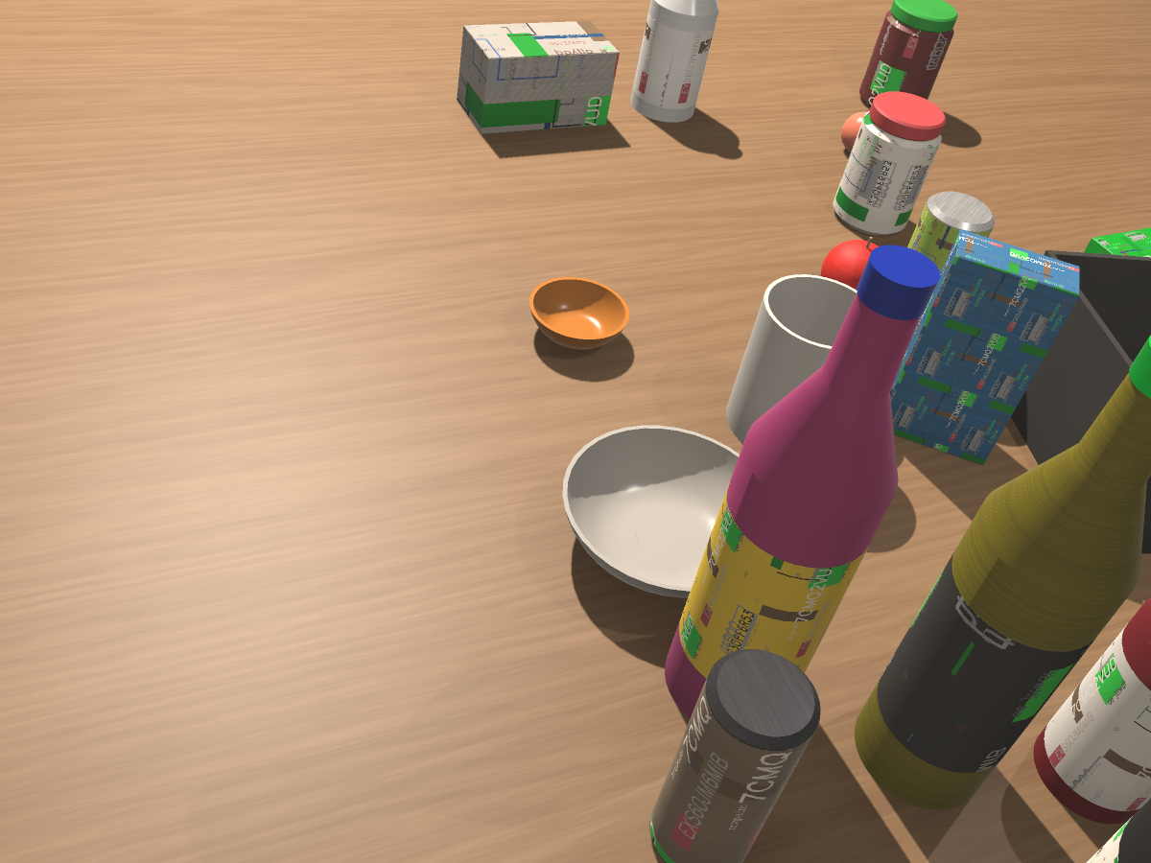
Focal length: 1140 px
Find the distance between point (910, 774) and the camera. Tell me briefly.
Close to 62.1 centimeters.
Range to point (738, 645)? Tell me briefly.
59.8 centimeters, roughly.
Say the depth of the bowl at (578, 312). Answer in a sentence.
The camera is 90.9 centimeters from the bowl at (578, 312).
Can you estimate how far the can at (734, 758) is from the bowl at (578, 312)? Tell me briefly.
Straight line: 47.6 centimeters.
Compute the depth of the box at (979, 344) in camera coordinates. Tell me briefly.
About 79.6 centimeters from the camera.
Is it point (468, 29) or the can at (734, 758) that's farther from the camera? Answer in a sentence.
I'd go with point (468, 29).
